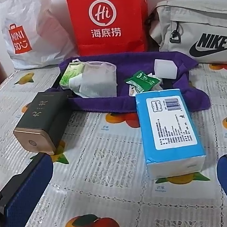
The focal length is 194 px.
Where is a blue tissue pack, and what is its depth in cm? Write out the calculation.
Location: (170, 132)
Edge pixels: (141, 137), (196, 128)
Size in pixels = sqrt((196 - 141)^2 + (137 - 128)^2) = 56 px
Actual size ≈ 8.8 cm
Distance from the camera = focal length * actual size / size in pixels = 194 * 8.8 / 56 = 30.5 cm
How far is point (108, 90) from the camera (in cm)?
44.2
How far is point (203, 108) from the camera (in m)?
0.408
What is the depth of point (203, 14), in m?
0.492
